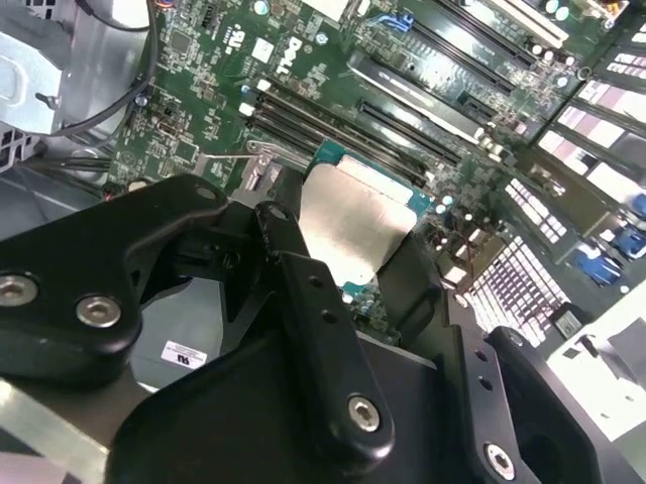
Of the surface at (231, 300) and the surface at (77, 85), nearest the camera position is the surface at (231, 300).
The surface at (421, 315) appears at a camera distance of 12.4 cm.
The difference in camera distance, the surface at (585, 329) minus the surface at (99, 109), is -10.5 cm.
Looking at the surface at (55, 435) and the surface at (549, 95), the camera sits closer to the surface at (55, 435).
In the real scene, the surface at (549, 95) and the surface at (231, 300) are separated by 29.4 cm, point to point.
